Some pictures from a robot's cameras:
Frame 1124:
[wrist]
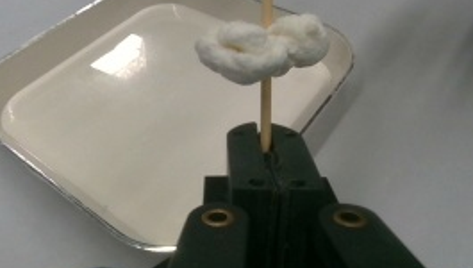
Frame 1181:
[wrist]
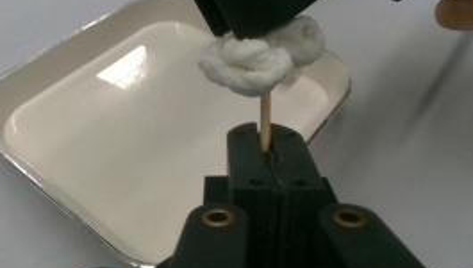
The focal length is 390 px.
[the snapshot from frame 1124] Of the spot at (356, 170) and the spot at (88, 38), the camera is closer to the spot at (356, 170).
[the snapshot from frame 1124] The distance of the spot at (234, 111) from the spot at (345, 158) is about 6 cm.
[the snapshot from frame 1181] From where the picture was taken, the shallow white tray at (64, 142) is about 19 cm away.
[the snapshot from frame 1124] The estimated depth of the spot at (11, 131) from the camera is 19 cm.
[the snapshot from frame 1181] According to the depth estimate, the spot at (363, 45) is 25 cm from the camera.
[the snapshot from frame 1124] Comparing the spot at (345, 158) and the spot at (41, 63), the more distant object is the spot at (41, 63).
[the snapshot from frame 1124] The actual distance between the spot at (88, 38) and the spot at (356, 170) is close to 17 cm.
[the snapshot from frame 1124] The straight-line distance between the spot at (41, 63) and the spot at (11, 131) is 4 cm.
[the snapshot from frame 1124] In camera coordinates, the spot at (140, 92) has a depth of 20 cm.
